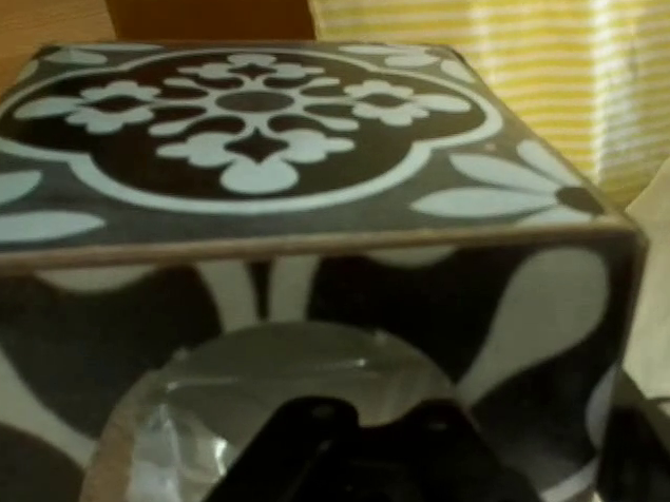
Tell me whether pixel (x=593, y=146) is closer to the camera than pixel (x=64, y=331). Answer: nope
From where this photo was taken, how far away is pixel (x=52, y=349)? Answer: It's roughly 11.7 cm from the lens.
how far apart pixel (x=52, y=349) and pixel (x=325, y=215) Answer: 4.4 cm
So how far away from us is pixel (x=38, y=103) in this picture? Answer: Somewhere near 17.4 cm.
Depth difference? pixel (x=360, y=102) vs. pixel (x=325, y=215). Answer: My estimate is 5.4 cm.
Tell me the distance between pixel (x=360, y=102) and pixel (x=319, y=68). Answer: It comes to 3.2 cm.
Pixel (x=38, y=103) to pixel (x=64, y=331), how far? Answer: Roughly 7.6 cm.
